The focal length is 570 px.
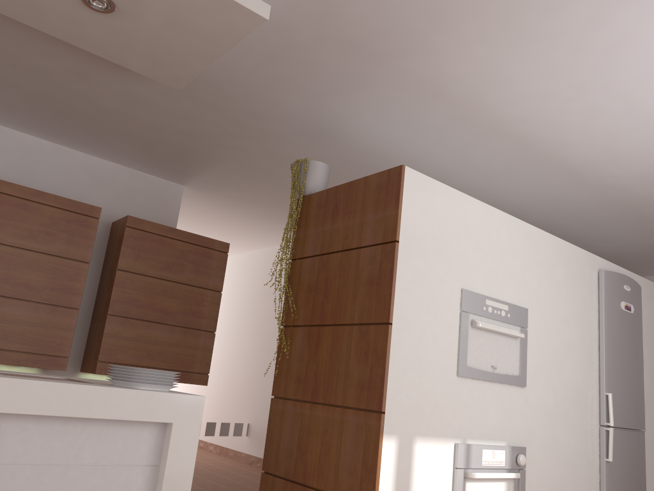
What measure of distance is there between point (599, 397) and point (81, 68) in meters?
3.86

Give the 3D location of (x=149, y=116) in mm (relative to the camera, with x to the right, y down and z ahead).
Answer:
(-1183, -859, 3782)

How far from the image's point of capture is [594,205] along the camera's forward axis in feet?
14.6

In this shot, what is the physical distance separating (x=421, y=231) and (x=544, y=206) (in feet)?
7.11

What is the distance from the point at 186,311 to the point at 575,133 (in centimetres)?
311

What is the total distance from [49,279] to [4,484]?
8.31ft

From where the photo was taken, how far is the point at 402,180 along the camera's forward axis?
282cm

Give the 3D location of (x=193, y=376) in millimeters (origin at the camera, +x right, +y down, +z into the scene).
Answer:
(-1064, 1044, 4527)

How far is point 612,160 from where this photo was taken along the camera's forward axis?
365 cm

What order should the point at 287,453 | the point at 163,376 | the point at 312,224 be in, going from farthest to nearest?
the point at 312,224 → the point at 287,453 → the point at 163,376

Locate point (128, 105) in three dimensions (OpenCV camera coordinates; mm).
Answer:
(-1278, -904, 3651)

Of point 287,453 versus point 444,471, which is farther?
point 287,453

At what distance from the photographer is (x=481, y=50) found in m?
2.68

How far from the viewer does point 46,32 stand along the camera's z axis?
2.69 meters

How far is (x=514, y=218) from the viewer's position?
11.2 ft

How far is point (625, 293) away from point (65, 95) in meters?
4.06

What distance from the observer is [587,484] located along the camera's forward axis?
11.6 feet

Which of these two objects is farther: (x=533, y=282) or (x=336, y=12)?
(x=533, y=282)

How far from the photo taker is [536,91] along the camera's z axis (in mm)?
2973

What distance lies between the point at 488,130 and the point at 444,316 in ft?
4.13

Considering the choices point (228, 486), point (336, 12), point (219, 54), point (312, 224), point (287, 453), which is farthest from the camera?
point (228, 486)

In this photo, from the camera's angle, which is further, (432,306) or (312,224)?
(312,224)

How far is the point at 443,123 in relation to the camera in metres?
3.42
